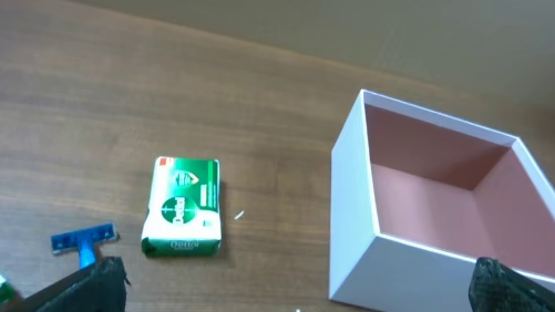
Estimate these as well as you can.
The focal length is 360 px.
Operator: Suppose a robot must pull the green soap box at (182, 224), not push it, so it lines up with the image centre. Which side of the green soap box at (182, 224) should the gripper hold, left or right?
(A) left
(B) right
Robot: B
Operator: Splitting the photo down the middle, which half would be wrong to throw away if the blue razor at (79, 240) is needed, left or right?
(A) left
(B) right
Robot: A
